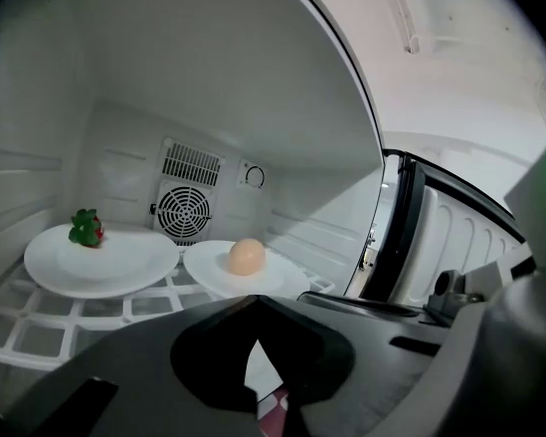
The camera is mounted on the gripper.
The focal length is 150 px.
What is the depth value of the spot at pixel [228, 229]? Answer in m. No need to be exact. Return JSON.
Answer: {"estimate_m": 0.27}
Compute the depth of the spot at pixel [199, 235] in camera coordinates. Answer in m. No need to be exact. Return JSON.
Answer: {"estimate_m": 0.23}
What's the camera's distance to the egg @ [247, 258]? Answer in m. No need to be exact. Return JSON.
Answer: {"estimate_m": 0.15}
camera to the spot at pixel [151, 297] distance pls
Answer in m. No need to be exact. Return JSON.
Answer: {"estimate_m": 0.08}
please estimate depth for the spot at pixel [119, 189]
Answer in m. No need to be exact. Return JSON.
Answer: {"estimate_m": 0.14}
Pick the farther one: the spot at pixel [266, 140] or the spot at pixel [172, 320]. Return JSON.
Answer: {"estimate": "spot at pixel [266, 140]"}
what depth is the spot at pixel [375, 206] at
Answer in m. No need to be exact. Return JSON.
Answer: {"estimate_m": 0.20}
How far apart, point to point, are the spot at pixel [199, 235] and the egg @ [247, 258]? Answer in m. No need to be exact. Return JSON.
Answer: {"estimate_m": 0.12}
